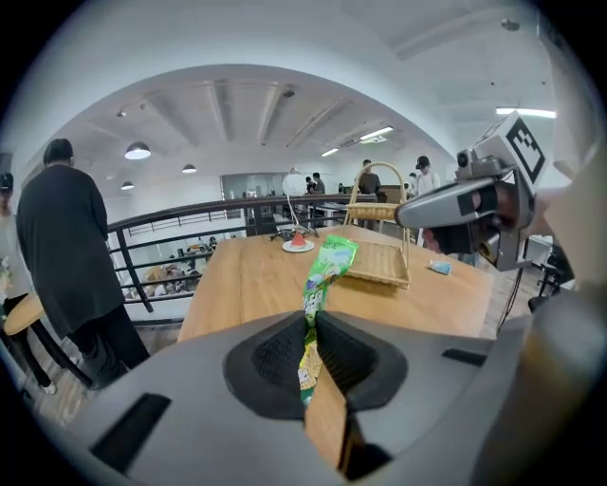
The scene depth at the spot at pixel <297, 140> is 5.25 m.
The camera is separated from the spot at pixel <237, 123> by 3.86 m.
Between the spot at pixel <296, 132> and the spot at pixel <413, 253>, the one that lies farther from the camera is the spot at pixel <296, 132>.
